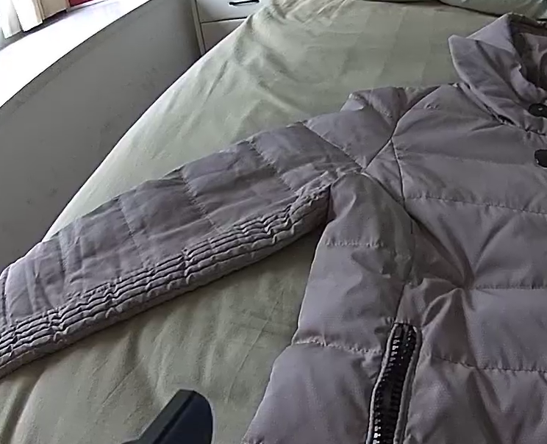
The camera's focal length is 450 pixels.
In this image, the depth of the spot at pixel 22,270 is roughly 0.373 meters.
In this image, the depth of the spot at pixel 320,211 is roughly 0.348 meters.
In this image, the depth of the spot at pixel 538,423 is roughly 0.198 meters.
